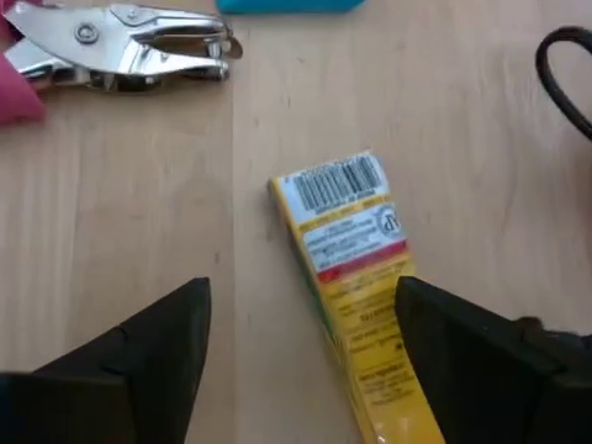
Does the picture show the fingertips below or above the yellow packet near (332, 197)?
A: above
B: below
B
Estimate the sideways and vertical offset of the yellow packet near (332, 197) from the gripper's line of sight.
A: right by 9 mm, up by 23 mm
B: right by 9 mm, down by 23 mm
A
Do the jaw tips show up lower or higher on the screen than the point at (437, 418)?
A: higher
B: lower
A
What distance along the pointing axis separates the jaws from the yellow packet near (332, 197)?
14 mm
